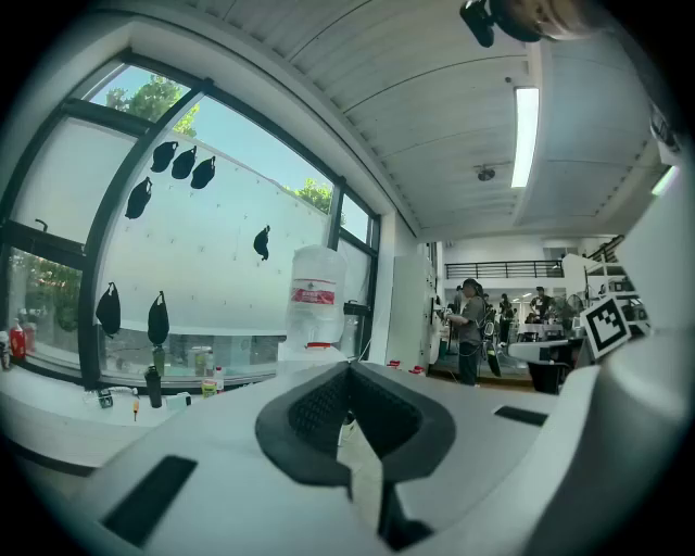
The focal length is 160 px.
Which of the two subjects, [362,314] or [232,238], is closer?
[232,238]

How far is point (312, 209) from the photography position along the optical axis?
1579 millimetres

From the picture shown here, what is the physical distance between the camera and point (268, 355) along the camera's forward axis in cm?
120.6

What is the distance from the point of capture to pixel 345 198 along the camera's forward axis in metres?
2.04

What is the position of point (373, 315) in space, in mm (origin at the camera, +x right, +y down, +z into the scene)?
(384, 519, 2270)

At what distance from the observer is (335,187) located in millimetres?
1836

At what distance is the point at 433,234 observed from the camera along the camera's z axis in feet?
9.93

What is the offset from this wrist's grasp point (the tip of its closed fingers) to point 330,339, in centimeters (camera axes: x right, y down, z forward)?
(-7.7, 22.1, 60.4)

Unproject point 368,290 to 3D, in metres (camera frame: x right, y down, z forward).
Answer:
(0.322, 0.164, 2.294)

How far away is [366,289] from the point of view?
2258 millimetres

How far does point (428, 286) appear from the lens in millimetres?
2022

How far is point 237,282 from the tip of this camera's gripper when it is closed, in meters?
1.21

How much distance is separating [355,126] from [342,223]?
112.6 cm

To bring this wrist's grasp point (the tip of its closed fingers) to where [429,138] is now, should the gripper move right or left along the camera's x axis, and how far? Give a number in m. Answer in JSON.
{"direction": "right", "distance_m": 0.915}

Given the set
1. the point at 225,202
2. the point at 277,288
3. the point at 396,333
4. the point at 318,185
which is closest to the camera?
the point at 225,202

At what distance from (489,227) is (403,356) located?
2681mm

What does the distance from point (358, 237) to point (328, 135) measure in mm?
1306

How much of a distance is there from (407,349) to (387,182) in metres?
2.16

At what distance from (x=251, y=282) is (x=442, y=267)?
693.4 centimetres

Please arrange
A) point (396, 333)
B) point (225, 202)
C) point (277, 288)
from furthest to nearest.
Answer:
point (396, 333), point (277, 288), point (225, 202)

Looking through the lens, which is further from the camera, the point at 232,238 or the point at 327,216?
the point at 327,216

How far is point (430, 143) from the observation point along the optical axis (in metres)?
1.43

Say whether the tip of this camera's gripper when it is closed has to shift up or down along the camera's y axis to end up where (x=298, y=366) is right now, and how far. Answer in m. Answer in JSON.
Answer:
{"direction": "down", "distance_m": 0.288}

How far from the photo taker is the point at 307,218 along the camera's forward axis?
5.013ft

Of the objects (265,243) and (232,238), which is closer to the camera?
(232,238)

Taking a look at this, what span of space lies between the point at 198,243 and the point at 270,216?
59.6cm

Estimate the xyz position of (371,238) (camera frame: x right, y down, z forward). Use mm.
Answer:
(403, -629, 2478)
